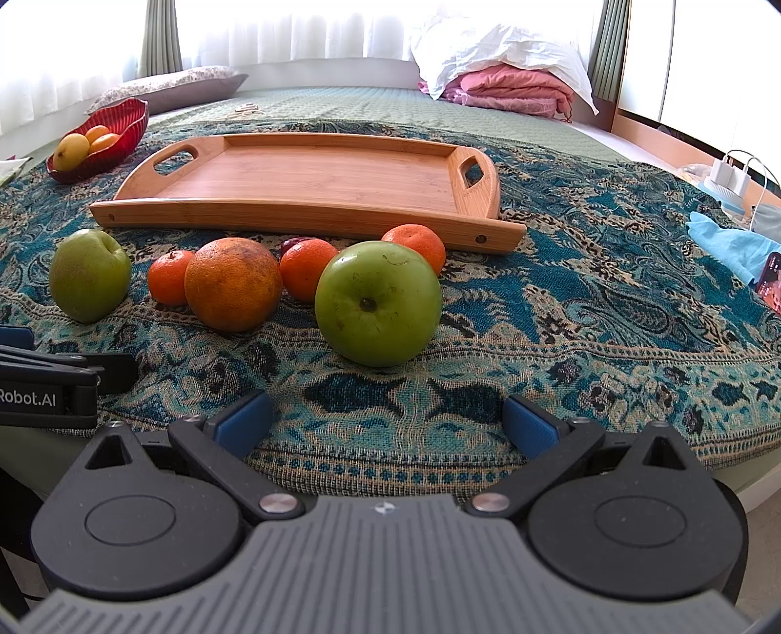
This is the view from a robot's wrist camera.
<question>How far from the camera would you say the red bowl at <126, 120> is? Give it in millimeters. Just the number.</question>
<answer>498</answer>
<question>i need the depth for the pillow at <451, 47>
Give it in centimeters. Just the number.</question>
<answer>111.4</answer>
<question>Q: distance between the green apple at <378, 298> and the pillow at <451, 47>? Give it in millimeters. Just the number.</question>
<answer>1417</answer>
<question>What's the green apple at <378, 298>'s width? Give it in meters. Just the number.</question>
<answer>0.054</answer>
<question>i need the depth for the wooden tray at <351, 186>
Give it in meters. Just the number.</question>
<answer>0.325</answer>
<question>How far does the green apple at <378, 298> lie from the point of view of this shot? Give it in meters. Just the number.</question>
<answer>0.146</answer>
